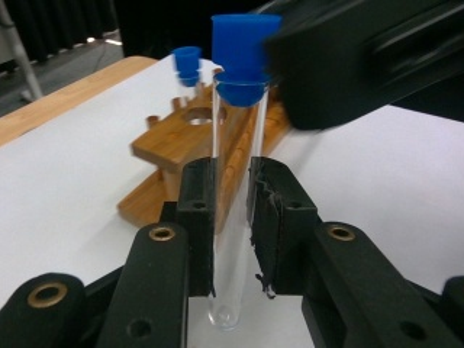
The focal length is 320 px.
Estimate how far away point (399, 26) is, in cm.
6.1
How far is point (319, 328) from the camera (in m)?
0.068
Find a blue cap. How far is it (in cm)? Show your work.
Pixel: (186, 54)
Endpoints: (187, 47), (187, 86)
Span in pixels = 86 - 47 = 39 px
True span ≈ 2.2 cm
Depth = focal length × true span / span in pixels = 320 × 2.2 / 39 = 18.1 cm
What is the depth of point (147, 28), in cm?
132.3
